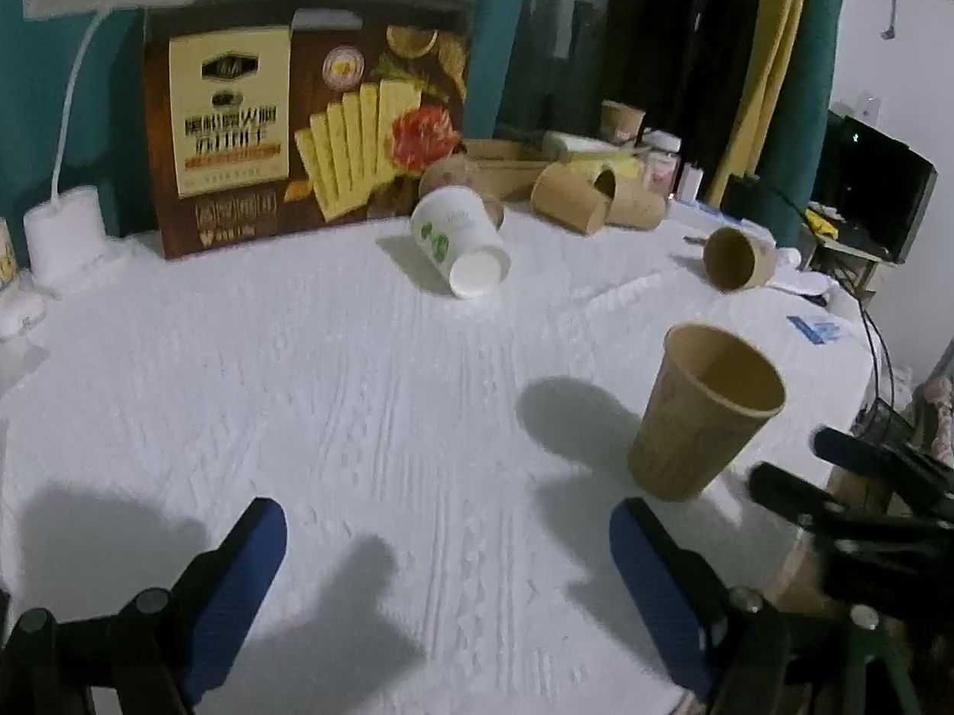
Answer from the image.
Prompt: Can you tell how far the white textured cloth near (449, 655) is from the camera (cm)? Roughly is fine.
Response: 17 centimeters

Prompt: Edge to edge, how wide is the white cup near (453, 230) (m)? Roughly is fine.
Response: 0.06 meters

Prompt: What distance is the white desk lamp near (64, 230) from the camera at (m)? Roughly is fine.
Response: 0.32 meters

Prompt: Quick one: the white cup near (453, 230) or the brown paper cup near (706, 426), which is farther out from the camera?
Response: the white cup

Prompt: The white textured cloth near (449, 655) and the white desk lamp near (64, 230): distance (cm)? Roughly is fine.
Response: 48 centimeters

